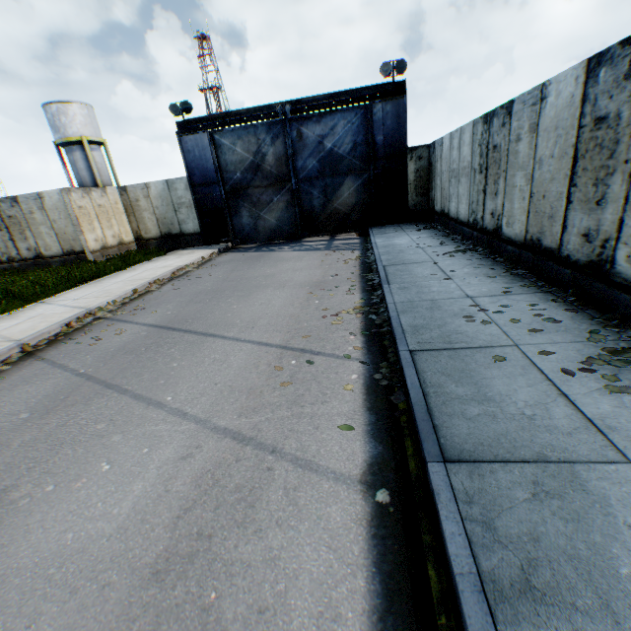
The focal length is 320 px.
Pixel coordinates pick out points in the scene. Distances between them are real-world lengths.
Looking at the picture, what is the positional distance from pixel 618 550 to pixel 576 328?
3.22 metres

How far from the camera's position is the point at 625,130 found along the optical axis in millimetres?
4008

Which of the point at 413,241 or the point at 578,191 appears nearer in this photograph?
the point at 578,191

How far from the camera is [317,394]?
13.1 feet

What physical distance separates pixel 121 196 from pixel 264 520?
64.7 ft

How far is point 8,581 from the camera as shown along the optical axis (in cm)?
235

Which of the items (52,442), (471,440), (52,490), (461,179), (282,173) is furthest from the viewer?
(282,173)

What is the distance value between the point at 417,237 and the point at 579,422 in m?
10.2

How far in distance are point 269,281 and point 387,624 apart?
833 cm

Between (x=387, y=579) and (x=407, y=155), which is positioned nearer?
(x=387, y=579)

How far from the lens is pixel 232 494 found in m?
2.79

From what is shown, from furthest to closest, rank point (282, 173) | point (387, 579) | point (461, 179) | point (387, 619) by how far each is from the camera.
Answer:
point (282, 173) → point (461, 179) → point (387, 579) → point (387, 619)

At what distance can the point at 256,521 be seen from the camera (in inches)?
99.9

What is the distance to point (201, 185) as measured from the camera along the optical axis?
16562 millimetres

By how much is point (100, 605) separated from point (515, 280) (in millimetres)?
7381

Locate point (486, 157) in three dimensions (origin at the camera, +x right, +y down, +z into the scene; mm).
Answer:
(4507, -4169, 8312)

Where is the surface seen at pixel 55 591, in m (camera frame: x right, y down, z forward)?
(-1.85, 1.96, 2.24)

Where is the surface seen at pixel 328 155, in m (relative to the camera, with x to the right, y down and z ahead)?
(0.65, -7.79, 15.34)

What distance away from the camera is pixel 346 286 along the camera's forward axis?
805cm

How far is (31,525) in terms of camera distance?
276cm

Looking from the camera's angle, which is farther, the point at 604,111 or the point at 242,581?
the point at 604,111

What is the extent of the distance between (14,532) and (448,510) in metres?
3.59

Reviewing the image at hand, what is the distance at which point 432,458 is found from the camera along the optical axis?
2635mm
